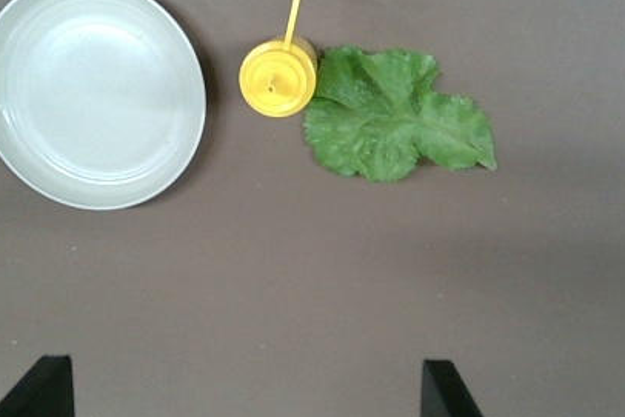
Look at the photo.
### Which side of the lettuce leaf do I put my fingers on to slide it closer to the gripper, left or right, in the camera view?
Right

### If the camera rolled a full turn around its lens axis, which side of the image would the cream-white plate seen at <91, 88> be on, right or left?
Left

